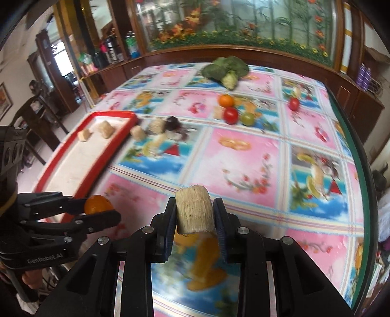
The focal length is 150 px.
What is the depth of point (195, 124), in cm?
28.1
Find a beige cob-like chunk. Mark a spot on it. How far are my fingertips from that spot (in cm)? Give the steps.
Where the fingertips would meet: at (195, 204), depth ≈ 12.9 cm
Beige cob-like chunk: at (193, 209), depth ≈ 10.1 cm
Forward = object depth - fingertip depth = 10.1 - 12.9 = -2.8 cm
Right of the fingertips ≈ -0.1 cm
Down from the fingertips ≈ -0.4 cm
Total distance = sqrt(forward^2 + right^2 + down^2) = sqrt((-2.8)^2 + (-0.1)^2 + (-0.4)^2) = 2.8 cm
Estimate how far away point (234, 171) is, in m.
0.208
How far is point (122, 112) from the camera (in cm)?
31.0
